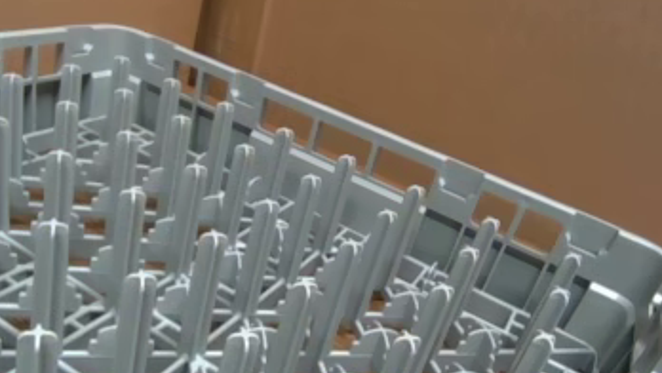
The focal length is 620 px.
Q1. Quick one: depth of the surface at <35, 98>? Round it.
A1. It's roughly 50 centimetres from the lens.

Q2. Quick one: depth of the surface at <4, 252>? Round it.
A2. It's roughly 36 centimetres from the lens.

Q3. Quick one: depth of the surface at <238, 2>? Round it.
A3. It's roughly 77 centimetres from the lens.

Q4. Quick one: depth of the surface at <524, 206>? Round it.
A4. It's roughly 44 centimetres from the lens.

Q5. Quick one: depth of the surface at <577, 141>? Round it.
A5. It's roughly 59 centimetres from the lens.

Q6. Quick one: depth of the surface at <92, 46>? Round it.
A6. It's roughly 54 centimetres from the lens.

